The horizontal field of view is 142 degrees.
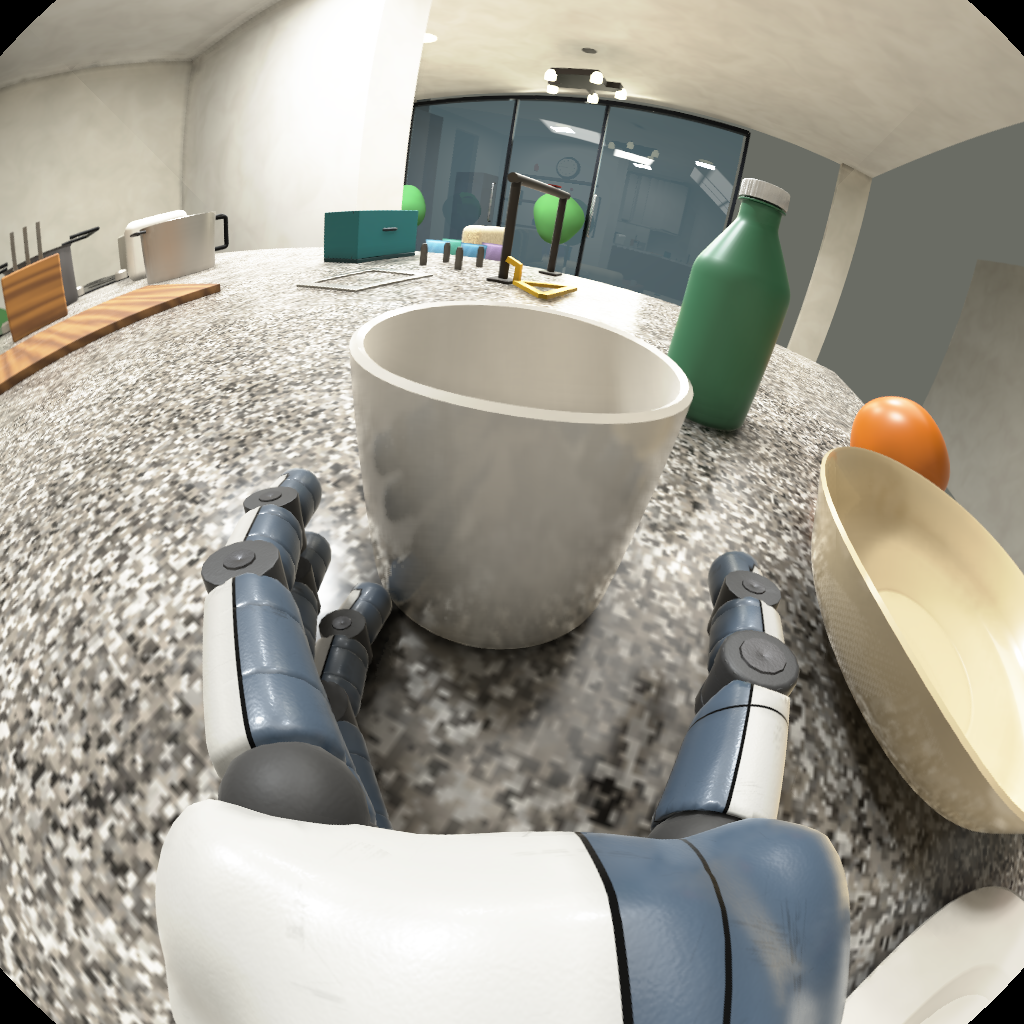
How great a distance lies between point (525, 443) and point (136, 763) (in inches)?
6.48

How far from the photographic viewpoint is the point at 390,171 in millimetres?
1852

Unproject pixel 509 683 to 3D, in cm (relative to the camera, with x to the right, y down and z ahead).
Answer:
(-0.1, 6.0, 13.6)

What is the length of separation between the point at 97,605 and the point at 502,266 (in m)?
0.816

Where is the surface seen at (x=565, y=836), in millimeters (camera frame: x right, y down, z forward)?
(5, 33, 33)

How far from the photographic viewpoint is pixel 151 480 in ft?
0.602

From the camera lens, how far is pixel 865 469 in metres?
0.203

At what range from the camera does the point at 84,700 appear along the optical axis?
0.281 feet

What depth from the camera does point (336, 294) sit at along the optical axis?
0.553 meters

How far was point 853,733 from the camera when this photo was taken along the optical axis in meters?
0.121

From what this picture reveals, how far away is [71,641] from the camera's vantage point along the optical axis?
0.100 metres

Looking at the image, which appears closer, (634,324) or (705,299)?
(705,299)

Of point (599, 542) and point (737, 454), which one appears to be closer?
point (599, 542)

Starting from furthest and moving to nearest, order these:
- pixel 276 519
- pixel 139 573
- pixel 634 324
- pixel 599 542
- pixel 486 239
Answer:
pixel 486 239 → pixel 634 324 → pixel 139 573 → pixel 599 542 → pixel 276 519

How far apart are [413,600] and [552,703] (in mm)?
60

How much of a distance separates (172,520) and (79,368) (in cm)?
48.0

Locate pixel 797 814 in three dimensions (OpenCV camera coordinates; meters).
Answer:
(0.105, 0.112, 0.097)

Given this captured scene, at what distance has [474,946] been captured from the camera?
0.055 ft

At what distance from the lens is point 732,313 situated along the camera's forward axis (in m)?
0.260

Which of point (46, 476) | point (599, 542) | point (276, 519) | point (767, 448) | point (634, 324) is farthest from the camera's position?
point (634, 324)

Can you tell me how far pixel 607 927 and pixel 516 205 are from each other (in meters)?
0.868

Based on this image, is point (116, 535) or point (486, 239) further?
point (486, 239)

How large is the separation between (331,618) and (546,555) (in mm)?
74
